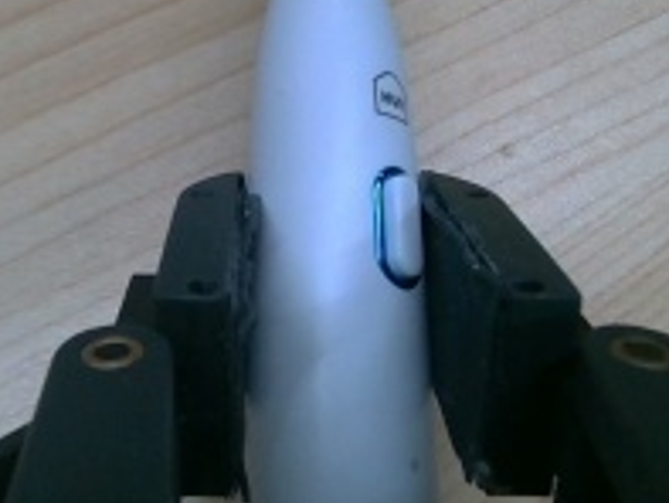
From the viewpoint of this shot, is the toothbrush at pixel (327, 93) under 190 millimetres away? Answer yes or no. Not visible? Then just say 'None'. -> yes
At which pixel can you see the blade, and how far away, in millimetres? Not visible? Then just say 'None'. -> None
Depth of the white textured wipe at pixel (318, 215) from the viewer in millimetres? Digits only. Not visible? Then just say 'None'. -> None
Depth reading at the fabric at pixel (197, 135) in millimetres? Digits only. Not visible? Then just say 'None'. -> None
